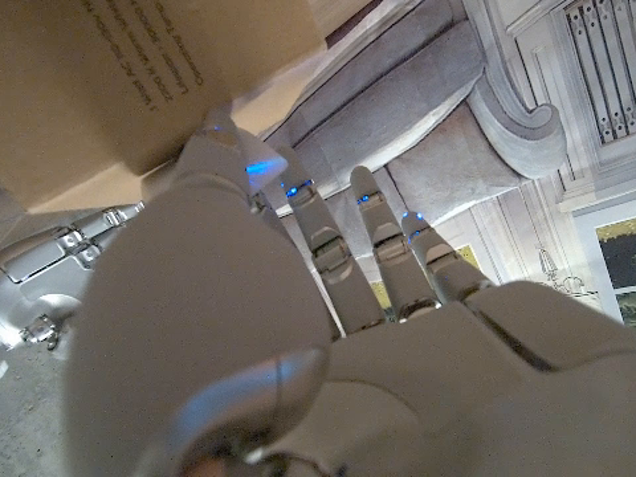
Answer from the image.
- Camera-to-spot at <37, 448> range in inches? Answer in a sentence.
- The distance between the lens and the spot at <37, 448> is 22.6 inches.
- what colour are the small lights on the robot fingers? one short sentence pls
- The small lights on the fingers are blue.
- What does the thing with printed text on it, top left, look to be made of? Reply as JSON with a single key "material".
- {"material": "cardboard"}
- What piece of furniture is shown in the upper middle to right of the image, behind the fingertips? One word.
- sofa
